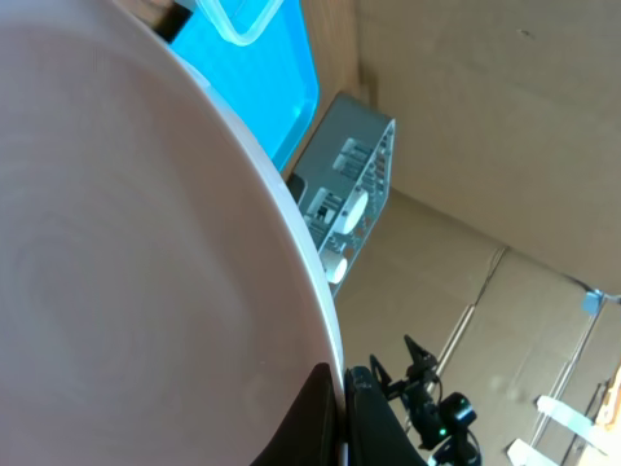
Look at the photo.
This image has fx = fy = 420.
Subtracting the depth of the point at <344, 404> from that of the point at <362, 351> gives 44.6 inches.
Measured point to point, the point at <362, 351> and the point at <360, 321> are 3.3 inches apart.
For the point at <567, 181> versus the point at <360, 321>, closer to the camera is the point at <567, 181>.
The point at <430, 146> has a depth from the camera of 34.2 inches.
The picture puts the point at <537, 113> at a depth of 22.7 inches.
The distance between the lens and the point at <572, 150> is 23.9 inches.
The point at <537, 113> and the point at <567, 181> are 7.2 inches apart.
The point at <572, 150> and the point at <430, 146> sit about 12.0 inches from each other.
